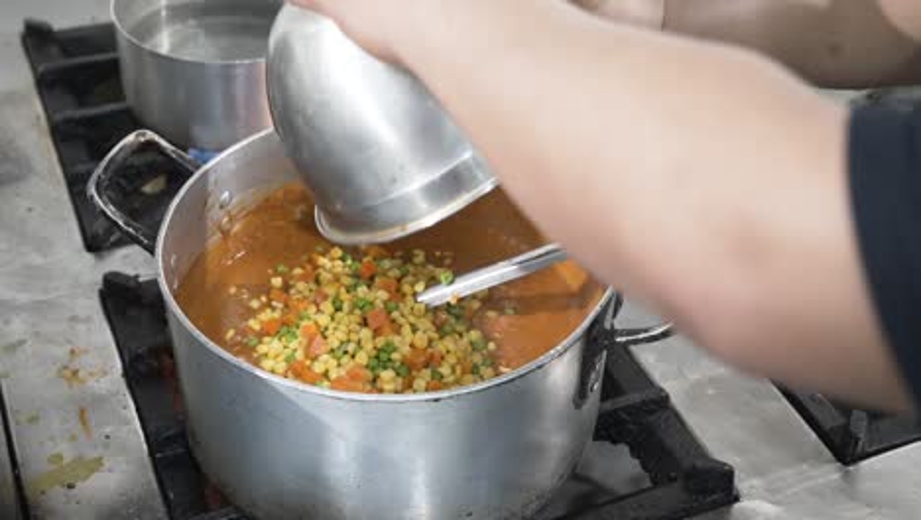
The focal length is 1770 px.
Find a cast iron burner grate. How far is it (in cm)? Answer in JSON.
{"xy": [91, 121], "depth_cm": 164.2}
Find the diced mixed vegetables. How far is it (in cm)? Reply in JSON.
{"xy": [367, 324], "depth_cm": 140.2}
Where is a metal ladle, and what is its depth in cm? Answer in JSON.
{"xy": [492, 274], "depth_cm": 137.5}
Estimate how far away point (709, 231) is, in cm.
94.2
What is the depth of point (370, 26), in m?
1.054
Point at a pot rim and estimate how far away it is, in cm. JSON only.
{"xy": [335, 392], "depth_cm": 119.0}
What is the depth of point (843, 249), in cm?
92.0
